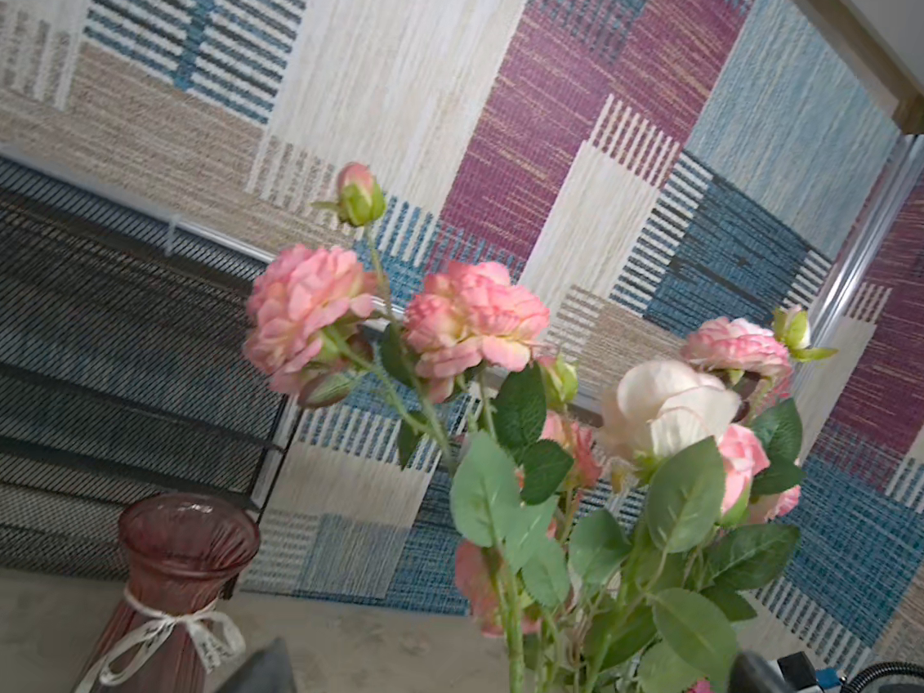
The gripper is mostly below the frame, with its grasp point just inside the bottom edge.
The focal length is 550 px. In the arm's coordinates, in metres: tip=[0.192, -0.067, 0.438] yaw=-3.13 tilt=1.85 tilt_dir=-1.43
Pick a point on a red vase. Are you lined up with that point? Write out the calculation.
Red vase: at (189, 538)
Where the gripper would land if it went straight down: below the image
Offset right in the image ~ -0.181 m
Offset up in the image ~ 0.345 m
Image right, in the arm's axes = (cos(yaw), sin(yaw)) = (cos(-3.13), sin(-3.13)) = (-1.000, -0.012)
Image up, in the arm's axes = (-sin(yaw), cos(yaw)) = (0.012, -1.000)
Move = offset right * image right + offset up * image up = -0.181 * (-1.000, -0.012) + 0.345 * (0.012, -1.000) = (0.185, -0.343) m
Target = tip + move = (0.192, -0.067) + (0.185, -0.343) = (0.377, -0.410) m
Length of the move = sqrt(0.185**2 + (-0.343)**2) = 0.390 m
Lined up (within 0.02 m)? 0.390 >= 0.02, so no
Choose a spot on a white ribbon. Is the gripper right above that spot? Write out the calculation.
White ribbon: at (216, 650)
Where the gripper would land if it went straight down: below the image
Offset right in the image ~ -0.119 m
Offset up in the image ~ 0.300 m
Image right, in the arm's axes = (cos(yaw), sin(yaw)) = (cos(-3.13), sin(-3.13)) = (-1.000, -0.012)
Image up, in the arm's axes = (-sin(yaw), cos(yaw)) = (0.012, -1.000)
Move = offset right * image right + offset up * image up = -0.119 * (-1.000, -0.012) + 0.300 * (0.012, -1.000) = (0.123, -0.299) m
Target = tip + move = (0.192, -0.067) + (0.123, -0.299) = (0.315, -0.366) m
Length of the move = sqrt(0.123**2 + (-0.299)**2) = 0.323 m
Lined up (within 0.02 m)? 0.323 >= 0.02, so no
